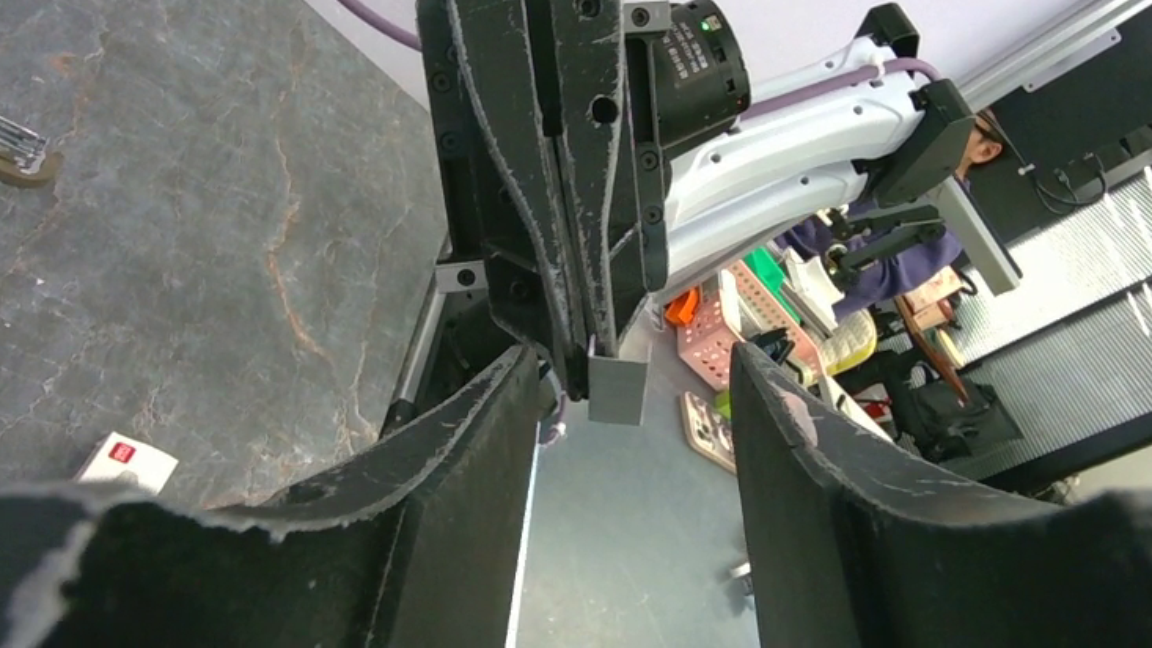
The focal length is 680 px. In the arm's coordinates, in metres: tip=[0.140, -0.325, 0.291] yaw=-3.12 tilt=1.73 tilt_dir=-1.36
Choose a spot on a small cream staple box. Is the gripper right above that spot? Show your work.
Small cream staple box: at (126, 460)
Spot straight below the gripper: (609, 371)
Gap right in the picture ~ -0.047 m
Gap up in the picture ~ 0.084 m, ignoring height (the point only appears below the landing spot because of the viewpoint)
Picture right, in the arm's axes = (cos(yaw), sin(yaw)) = (cos(-3.12), sin(-3.12)) = (-1.000, -0.022)
Picture up, in the arm's axes = (-sin(yaw), cos(yaw)) = (0.022, -1.000)
Move = gap right * picture right + gap up * picture up = -0.047 * (-1.000, -0.022) + 0.084 * (0.022, -1.000) = (0.049, -0.083) m
Goal = tip + move = (0.140, -0.325) + (0.049, -0.083) = (0.189, -0.408) m
Distance to move = sqrt(0.049**2 + (-0.083)**2) = 0.096 m
Lined up (within 0.02 m)? 0.096 >= 0.02, so no
